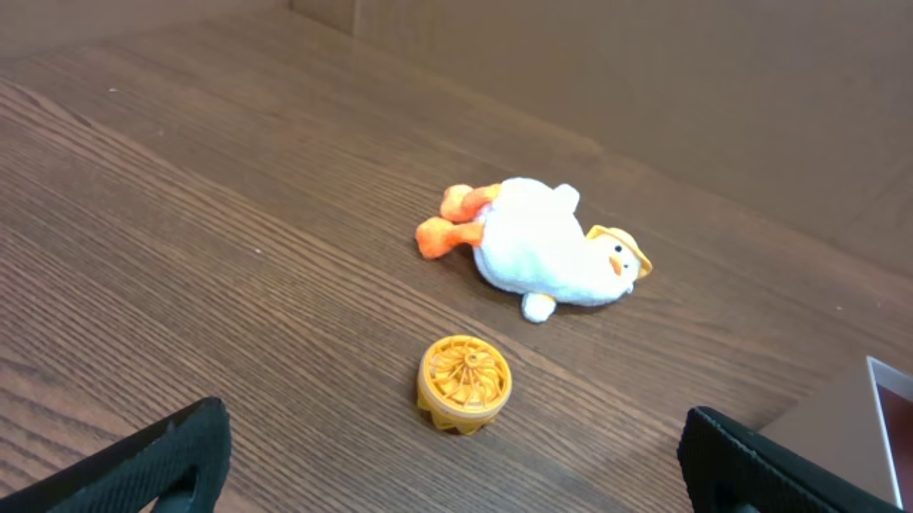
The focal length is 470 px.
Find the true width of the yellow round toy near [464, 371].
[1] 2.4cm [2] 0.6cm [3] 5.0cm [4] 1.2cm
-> 3
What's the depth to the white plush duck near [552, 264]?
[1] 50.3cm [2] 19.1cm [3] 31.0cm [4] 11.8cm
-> 3
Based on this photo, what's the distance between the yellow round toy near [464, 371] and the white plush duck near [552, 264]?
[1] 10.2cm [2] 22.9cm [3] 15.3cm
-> 1
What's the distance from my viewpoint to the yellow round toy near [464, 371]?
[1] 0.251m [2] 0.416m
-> 1
